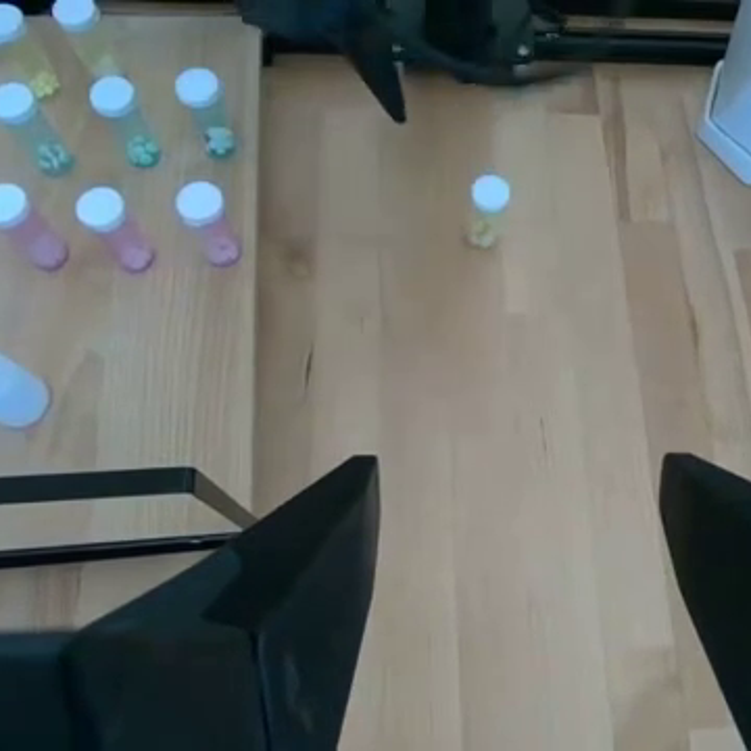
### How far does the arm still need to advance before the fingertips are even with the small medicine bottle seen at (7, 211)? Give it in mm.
Looks like 299 millimetres.

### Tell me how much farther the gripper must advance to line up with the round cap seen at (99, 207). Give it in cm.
Close to 30.4 centimetres.

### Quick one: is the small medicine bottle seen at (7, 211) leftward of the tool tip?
Yes

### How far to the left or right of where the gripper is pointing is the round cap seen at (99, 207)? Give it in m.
Estimate: 0.221 metres to the left.

